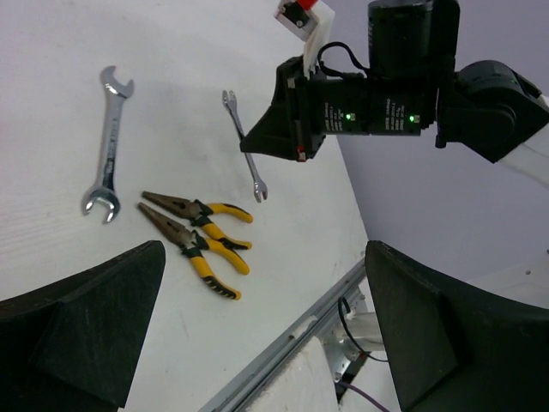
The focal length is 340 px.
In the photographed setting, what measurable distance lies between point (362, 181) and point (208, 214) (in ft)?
1.701

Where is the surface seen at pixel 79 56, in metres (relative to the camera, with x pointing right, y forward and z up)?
(-0.196, 0.328, 0.153)

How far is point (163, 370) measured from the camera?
1.059ft

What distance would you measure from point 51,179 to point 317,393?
449mm

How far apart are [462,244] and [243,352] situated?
1.863 feet

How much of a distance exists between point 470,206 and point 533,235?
12.7cm

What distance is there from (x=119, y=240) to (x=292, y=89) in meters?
0.219

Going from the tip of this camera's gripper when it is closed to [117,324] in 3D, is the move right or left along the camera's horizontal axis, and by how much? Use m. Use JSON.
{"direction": "left", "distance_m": 0.046}

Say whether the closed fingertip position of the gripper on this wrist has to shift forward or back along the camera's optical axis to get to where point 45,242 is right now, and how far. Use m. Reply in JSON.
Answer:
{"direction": "forward", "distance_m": 0.118}

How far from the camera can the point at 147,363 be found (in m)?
0.311

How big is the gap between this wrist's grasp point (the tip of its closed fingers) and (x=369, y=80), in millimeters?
218

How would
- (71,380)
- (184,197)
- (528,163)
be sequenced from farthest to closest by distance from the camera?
(184,197), (528,163), (71,380)

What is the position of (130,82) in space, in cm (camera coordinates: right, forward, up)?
(-16.2, 36.8, 14.1)

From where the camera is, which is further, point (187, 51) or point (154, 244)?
point (187, 51)

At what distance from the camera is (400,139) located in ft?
2.496

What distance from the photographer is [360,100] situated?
0.306m

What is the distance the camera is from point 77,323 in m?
0.086

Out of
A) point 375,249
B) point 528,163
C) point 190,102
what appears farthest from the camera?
point 190,102

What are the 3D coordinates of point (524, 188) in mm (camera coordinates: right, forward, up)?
(493, 659, 44)

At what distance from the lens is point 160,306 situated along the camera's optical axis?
1.104 ft

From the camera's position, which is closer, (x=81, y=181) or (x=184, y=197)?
(x=81, y=181)

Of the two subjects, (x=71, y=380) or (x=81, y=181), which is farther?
(x=81, y=181)

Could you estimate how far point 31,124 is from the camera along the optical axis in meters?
0.279

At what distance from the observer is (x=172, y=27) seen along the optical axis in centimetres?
44.4

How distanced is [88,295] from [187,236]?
0.283 m

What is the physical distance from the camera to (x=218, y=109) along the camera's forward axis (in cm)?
48.0

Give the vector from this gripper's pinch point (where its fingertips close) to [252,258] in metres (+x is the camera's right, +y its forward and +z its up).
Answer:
(-0.028, 0.314, -0.050)
